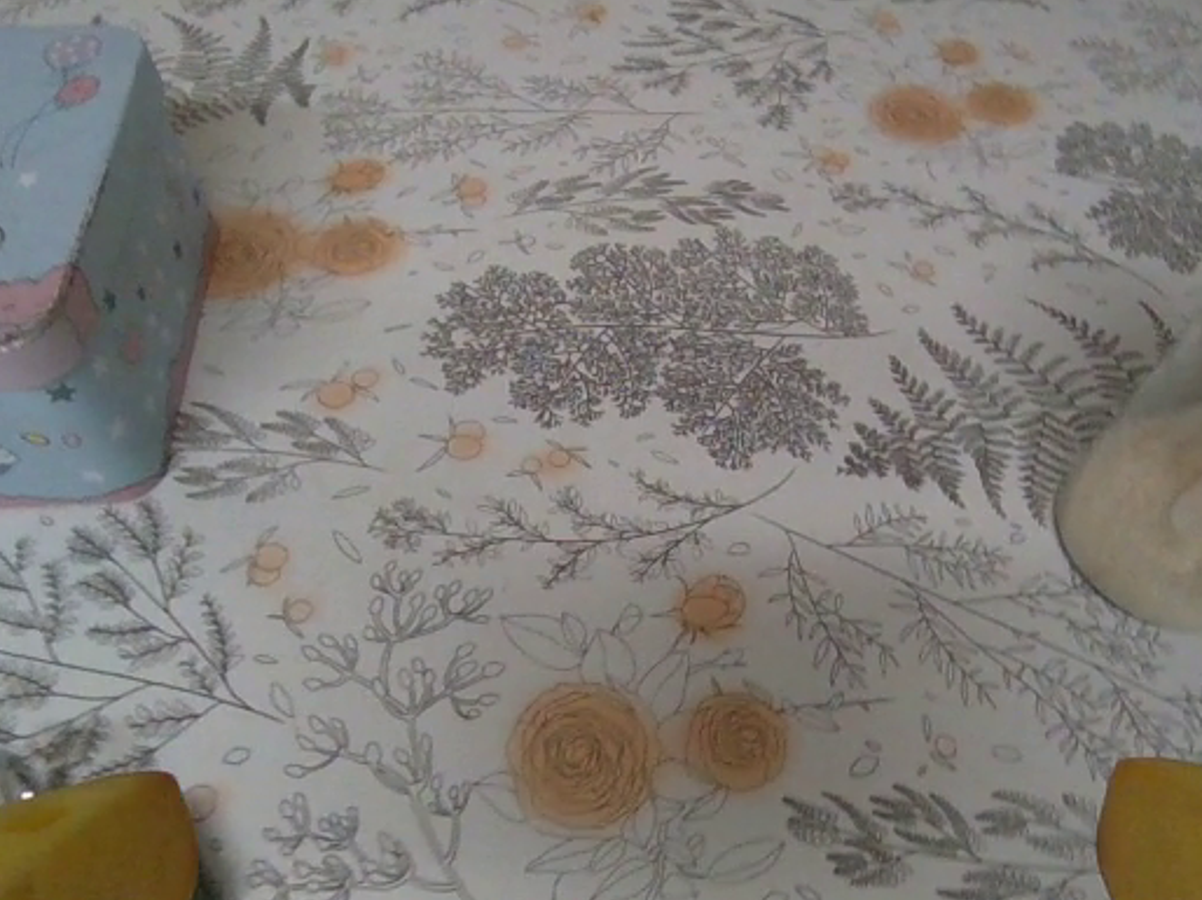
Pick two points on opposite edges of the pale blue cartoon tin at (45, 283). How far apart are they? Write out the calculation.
True size ≈ 14.3 cm
Edges: (45, 26), (45, 503)
Apparent size = 503 - 26 = 477 px
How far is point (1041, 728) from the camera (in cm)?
24.9
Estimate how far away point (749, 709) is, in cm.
24.9
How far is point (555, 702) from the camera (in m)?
0.25
